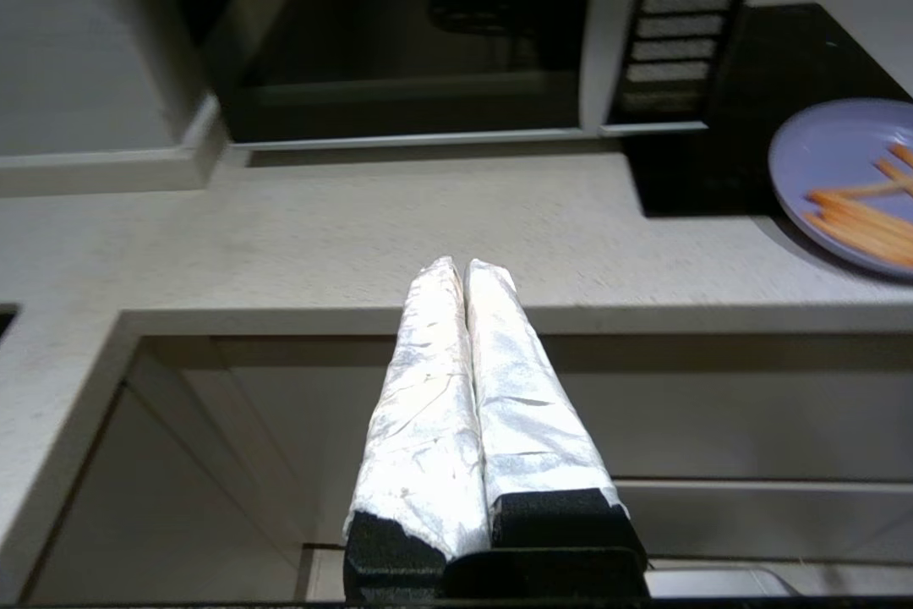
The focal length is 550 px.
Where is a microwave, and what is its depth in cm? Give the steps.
Location: (336, 73)
Endpoints: (206, 74), (717, 74)
Span in pixels = 717 − 206 = 511 px
Real span ≈ 46.4 cm
Depth = focal length × real span / span in pixels = 550 × 46.4 / 511 = 49.9 cm
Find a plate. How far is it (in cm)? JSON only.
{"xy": [829, 145], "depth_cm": 50.8}
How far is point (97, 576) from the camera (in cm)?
48.9
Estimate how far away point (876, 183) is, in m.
0.485
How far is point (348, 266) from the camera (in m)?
0.491
